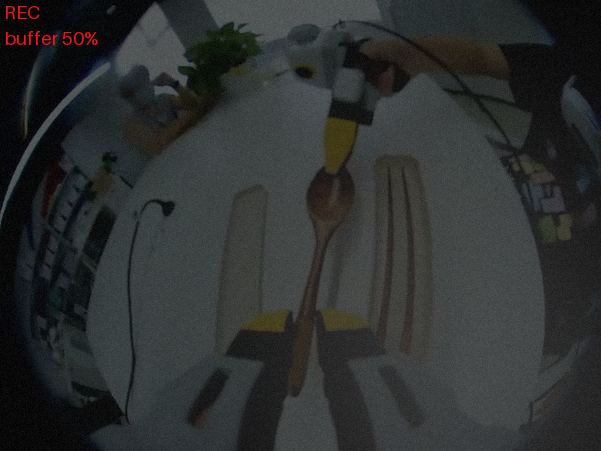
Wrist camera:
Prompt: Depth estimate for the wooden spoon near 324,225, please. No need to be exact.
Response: 15 centimeters.

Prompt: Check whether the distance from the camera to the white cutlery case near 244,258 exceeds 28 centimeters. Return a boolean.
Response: False

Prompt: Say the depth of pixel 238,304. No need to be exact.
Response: 19 centimeters.

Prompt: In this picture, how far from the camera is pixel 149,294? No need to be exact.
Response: 25 centimeters.

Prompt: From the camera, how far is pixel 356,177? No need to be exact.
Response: 23 centimeters.

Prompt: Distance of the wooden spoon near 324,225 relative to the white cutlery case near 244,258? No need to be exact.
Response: 11 centimeters.

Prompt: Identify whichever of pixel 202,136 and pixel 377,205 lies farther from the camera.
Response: Pixel 202,136.

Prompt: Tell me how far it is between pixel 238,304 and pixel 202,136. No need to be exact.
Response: 58 centimeters.

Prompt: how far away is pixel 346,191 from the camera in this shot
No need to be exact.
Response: 16 centimeters.

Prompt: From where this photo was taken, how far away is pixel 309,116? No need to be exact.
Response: 35 centimeters.

